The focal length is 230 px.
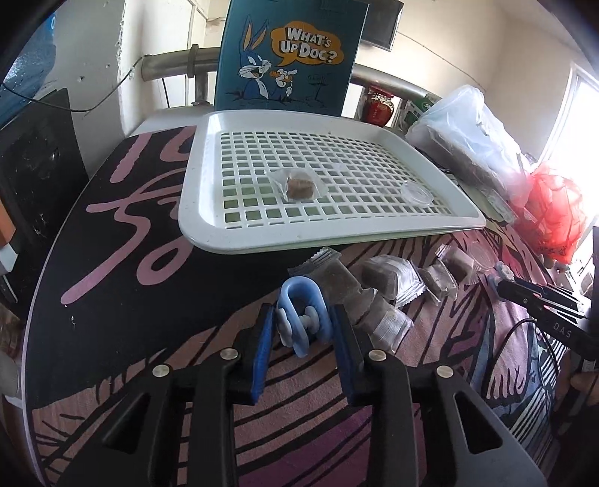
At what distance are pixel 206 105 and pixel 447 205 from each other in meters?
0.492

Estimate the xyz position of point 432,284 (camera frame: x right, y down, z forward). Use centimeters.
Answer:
(9.9, 2.5, 15.2)

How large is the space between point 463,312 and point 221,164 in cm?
26.9

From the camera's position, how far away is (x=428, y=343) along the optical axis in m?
0.136

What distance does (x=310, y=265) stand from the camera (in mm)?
146

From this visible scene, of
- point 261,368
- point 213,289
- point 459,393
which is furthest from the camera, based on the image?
point 213,289

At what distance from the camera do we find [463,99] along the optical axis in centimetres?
30.6

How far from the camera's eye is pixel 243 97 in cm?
34.8

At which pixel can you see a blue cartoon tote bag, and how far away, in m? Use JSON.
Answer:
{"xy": [287, 56], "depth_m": 0.312}

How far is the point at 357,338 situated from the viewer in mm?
91

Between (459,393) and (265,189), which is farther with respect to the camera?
(265,189)

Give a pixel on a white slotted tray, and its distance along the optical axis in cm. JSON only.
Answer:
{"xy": [231, 239], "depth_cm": 11.8}

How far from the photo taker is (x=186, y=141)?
257 mm

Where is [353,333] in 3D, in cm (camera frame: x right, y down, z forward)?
(2.3, 3.6, 9.3)

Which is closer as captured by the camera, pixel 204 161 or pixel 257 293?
pixel 257 293

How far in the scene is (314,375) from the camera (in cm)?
11.3

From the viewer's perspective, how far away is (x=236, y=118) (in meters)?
0.271

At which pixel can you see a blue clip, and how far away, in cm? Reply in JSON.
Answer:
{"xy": [301, 317], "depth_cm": 11.7}

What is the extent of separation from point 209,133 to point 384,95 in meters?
0.445

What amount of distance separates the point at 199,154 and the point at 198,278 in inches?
4.30

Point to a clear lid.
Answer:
(414, 193)
